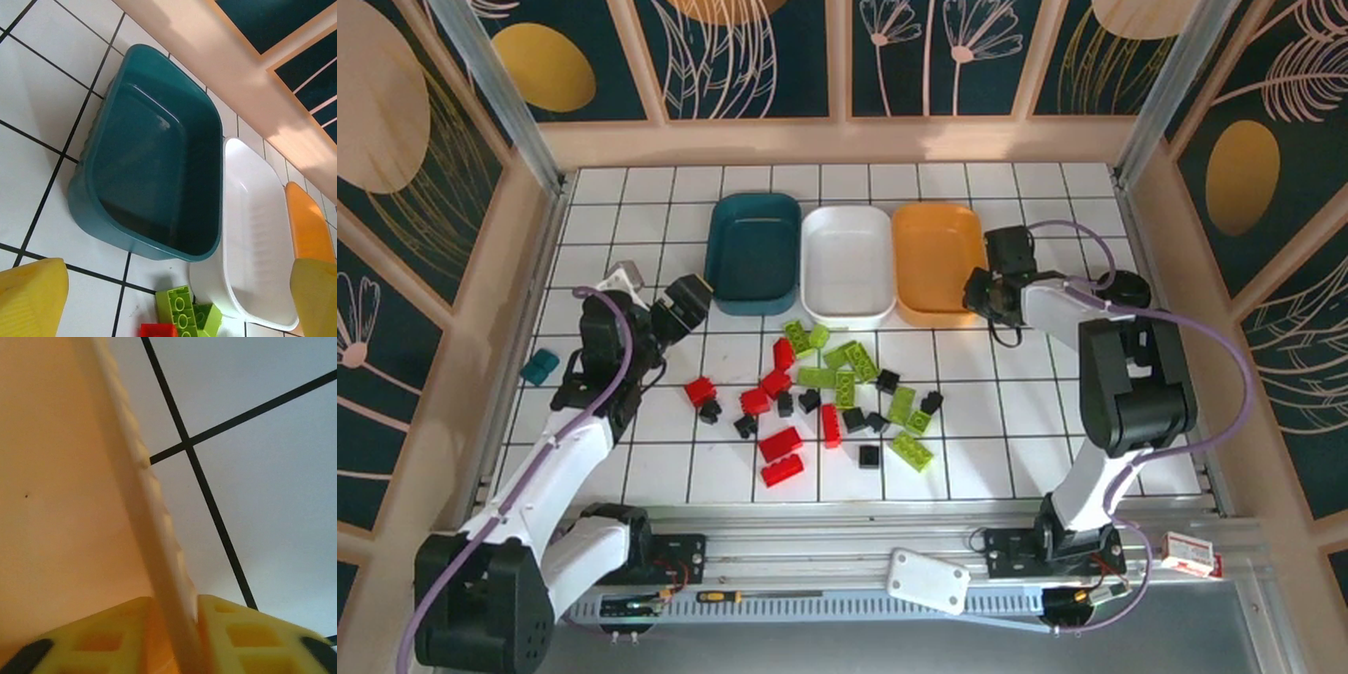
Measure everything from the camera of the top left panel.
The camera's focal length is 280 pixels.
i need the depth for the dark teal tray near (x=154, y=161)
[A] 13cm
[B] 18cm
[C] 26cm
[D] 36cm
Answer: [D] 36cm
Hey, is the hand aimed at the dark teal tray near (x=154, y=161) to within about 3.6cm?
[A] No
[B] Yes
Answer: [A] No
